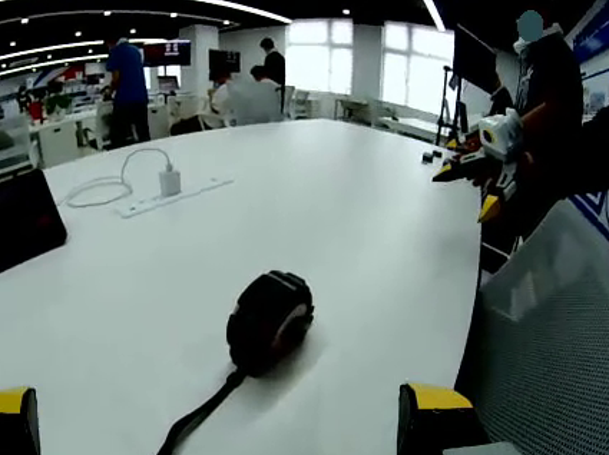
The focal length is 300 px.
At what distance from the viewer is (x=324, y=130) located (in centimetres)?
160.0

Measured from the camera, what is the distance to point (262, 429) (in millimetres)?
210

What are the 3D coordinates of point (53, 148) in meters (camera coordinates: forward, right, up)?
(2.220, -2.449, 0.869)

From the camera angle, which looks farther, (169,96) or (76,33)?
(76,33)

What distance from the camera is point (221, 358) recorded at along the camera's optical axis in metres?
0.270

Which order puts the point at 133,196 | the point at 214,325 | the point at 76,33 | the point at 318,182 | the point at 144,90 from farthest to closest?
the point at 76,33 > the point at 144,90 > the point at 318,182 > the point at 133,196 > the point at 214,325

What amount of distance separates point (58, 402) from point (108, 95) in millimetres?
3307

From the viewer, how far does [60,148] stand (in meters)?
2.291

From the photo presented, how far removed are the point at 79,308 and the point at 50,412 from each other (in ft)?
0.491

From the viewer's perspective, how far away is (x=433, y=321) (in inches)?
14.04

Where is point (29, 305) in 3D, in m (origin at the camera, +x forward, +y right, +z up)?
(0.261, -0.344, -0.100)

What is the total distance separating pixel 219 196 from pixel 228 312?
35.8 cm

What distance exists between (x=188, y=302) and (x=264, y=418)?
0.172 meters

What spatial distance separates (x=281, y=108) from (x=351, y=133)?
0.616 metres

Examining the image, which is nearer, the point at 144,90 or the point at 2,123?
the point at 2,123

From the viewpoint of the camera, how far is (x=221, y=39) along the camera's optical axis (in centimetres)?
619.8

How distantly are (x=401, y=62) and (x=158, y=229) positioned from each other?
18.292 ft

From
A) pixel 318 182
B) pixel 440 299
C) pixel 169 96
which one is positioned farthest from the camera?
pixel 169 96

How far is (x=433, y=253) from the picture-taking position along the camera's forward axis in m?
0.511

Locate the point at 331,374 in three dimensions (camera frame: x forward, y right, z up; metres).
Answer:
(0.273, 0.032, -0.141)

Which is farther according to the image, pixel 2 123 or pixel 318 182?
pixel 2 123

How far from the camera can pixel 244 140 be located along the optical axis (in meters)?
1.184

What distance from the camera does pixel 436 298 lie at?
399 mm
